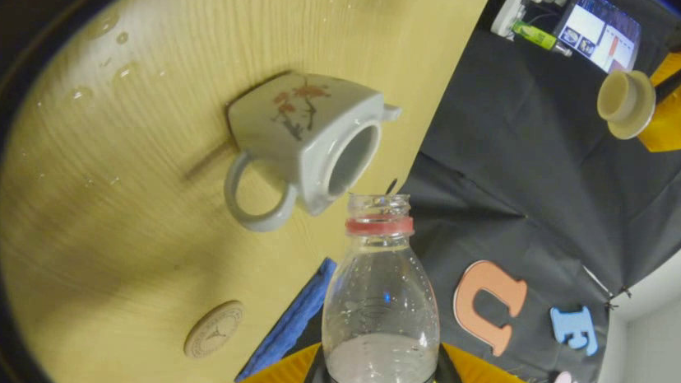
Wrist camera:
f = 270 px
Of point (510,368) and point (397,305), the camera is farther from point (510,368).
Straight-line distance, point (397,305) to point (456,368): 4.4 cm.
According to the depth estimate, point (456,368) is 8.3 cm from the camera.
